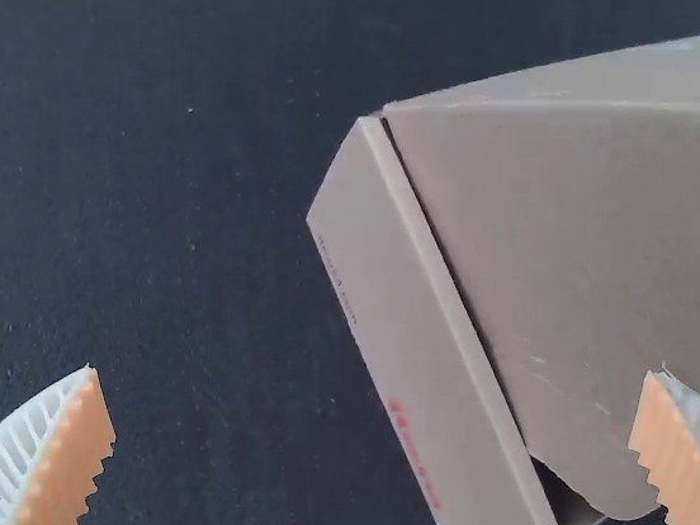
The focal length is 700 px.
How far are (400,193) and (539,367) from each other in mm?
56

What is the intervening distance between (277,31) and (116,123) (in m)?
0.079

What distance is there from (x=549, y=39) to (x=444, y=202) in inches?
7.45

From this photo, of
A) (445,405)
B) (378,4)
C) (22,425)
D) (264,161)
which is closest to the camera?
(22,425)

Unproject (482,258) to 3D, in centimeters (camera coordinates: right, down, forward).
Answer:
(3.1, -0.1, 16.4)

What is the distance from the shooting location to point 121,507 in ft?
0.730

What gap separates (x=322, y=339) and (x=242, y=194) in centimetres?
6.2

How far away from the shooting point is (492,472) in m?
0.178

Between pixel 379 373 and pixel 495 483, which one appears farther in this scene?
pixel 379 373

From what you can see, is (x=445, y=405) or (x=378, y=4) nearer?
(x=445, y=405)

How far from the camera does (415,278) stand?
0.183m

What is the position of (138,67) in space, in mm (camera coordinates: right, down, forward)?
(-87, -79, 264)

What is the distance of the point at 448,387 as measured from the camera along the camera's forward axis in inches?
7.35

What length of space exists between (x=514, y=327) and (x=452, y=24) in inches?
7.45

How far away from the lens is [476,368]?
17.1 cm

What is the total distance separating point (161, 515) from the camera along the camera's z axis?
225 millimetres

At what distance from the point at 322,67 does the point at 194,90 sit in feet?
0.179

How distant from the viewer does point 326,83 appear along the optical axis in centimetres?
28.1

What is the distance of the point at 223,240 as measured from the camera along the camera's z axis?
25.5 centimetres

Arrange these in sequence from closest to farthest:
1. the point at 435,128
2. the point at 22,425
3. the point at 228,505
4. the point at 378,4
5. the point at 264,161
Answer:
1. the point at 22,425
2. the point at 435,128
3. the point at 228,505
4. the point at 264,161
5. the point at 378,4

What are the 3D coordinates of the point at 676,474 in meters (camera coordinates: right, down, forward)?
(0.053, 0.035, 0.099)

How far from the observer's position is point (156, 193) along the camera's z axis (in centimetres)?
25.3

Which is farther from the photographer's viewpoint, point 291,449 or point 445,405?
point 291,449
